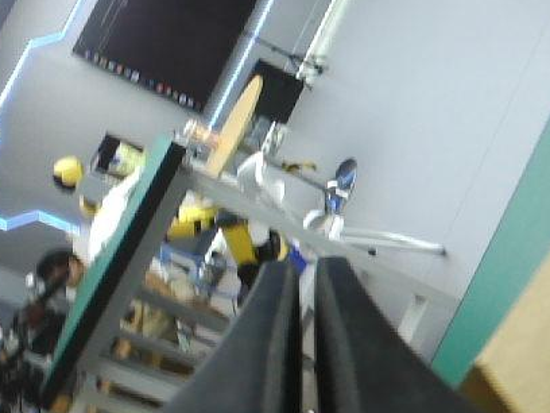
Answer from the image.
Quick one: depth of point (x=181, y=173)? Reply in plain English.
Around 1.75m.
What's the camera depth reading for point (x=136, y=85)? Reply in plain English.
About 4.95m.
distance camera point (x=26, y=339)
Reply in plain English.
Depth: 2.18m.
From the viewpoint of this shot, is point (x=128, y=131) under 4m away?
Nope
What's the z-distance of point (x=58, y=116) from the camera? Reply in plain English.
Depth: 4.93m.
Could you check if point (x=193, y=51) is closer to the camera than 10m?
Yep
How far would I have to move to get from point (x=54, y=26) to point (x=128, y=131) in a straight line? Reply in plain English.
0.92m
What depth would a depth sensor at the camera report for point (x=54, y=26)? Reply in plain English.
That's 4.76m.
